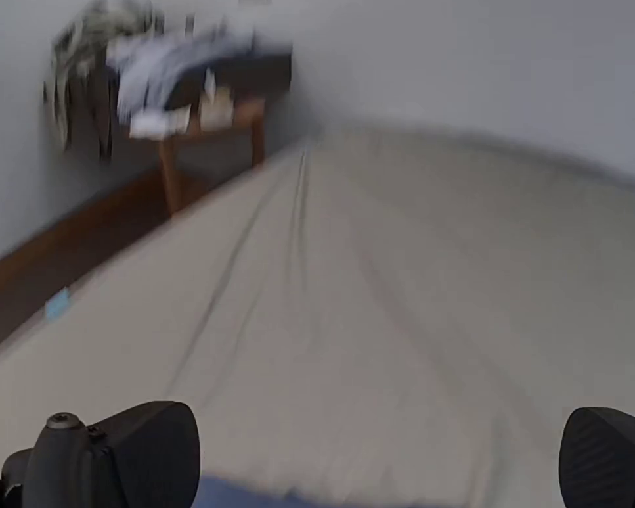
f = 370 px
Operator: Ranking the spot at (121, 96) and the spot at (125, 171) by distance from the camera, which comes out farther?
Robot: The spot at (125, 171) is the farther one.
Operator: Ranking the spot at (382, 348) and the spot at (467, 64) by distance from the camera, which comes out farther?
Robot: The spot at (467, 64) is the farther one.
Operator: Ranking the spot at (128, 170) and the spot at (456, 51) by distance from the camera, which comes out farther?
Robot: The spot at (128, 170) is the farther one.
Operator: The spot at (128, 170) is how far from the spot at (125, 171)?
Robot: Around 1.6 cm, point to point.
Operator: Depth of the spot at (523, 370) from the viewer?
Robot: I'd estimate 43.4 cm.
